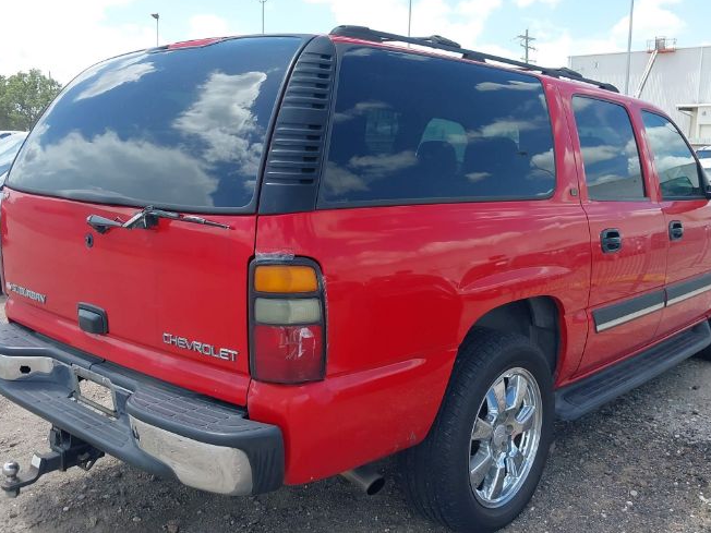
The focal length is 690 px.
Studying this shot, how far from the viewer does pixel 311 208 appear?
6.97ft

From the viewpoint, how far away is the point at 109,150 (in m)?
2.63

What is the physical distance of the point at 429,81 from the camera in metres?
2.67

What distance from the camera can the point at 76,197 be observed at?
266 centimetres

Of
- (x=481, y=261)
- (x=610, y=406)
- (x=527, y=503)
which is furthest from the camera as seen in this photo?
(x=610, y=406)

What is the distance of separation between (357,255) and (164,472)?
0.94m

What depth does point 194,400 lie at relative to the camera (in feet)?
7.44

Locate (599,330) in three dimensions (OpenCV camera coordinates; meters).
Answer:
(1.22, 0.32, 3.41)

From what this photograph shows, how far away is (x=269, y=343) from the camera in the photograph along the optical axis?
2103mm

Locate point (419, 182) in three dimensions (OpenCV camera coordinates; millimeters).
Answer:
(232, -305, 2486)

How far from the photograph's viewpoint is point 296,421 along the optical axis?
2.10 m

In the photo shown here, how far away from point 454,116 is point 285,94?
0.80 metres

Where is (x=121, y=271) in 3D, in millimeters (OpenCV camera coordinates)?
(-839, 19, 2466)

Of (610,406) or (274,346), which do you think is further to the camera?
(610,406)

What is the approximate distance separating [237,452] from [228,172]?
2.88ft

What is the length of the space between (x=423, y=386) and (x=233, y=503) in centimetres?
123

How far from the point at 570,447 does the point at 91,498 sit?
8.07ft

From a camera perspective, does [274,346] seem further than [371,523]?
No

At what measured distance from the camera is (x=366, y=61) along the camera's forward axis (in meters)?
2.44

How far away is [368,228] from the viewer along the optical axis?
2225mm

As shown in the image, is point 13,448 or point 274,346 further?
point 13,448

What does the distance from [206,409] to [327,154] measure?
908mm

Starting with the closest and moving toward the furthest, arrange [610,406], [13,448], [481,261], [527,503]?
[481,261] → [527,503] → [13,448] → [610,406]
